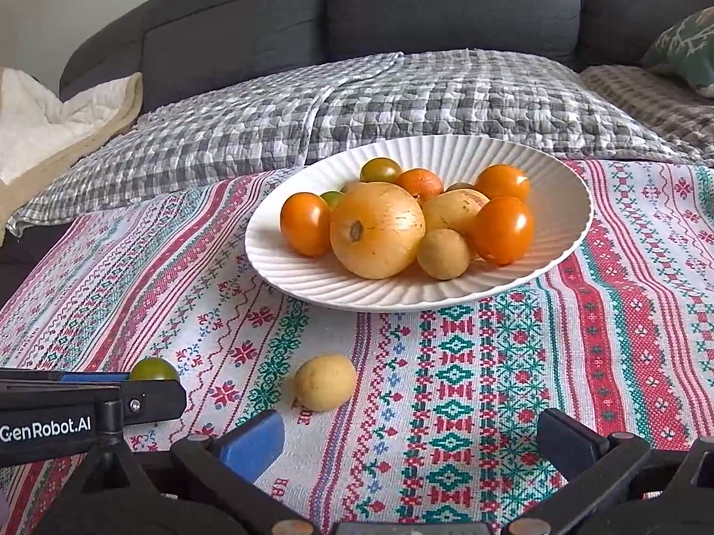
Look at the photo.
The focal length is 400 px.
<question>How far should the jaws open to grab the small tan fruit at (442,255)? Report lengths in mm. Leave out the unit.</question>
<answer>26</answer>
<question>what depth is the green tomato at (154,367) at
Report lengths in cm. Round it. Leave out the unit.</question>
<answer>16</answer>
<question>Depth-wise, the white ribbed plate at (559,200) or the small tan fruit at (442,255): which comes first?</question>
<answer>small tan fruit</answer>
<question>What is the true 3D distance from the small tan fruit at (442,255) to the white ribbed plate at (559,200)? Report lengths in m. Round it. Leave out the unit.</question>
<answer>0.09</answer>
